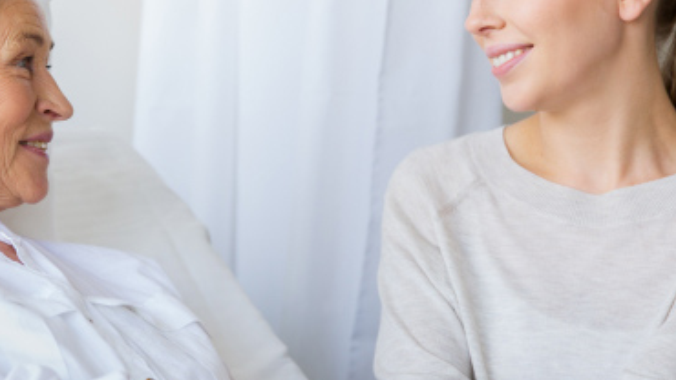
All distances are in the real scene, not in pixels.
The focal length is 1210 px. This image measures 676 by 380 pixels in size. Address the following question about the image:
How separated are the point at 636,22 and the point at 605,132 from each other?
5.3 inches

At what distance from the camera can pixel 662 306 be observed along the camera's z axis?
1381 millimetres

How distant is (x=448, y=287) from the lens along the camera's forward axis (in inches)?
56.8

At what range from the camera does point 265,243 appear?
2.01m

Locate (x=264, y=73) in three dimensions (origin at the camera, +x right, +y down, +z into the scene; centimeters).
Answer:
(-12, -19, 195)

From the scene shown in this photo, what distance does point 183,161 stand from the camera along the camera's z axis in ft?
6.70

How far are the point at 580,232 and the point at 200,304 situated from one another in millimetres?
523

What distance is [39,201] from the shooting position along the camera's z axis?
1.46 metres

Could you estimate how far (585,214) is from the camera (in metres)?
1.46

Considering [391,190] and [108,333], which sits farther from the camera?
[391,190]

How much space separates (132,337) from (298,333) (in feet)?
2.35

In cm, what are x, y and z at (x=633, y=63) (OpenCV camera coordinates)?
(35, -15, 149)

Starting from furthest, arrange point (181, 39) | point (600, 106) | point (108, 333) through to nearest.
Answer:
point (181, 39) > point (600, 106) > point (108, 333)

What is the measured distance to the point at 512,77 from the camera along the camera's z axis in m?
1.43

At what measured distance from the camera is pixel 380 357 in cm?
147

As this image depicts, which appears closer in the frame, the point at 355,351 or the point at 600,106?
the point at 600,106

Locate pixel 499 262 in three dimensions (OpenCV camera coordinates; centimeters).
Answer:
(19, 8, 145)

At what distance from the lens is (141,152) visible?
6.65 ft

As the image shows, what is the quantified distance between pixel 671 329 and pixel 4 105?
2.46 feet

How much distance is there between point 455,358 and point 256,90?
706 millimetres

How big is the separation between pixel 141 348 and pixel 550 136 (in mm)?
571

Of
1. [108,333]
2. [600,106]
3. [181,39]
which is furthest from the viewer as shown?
[181,39]

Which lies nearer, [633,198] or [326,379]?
[633,198]
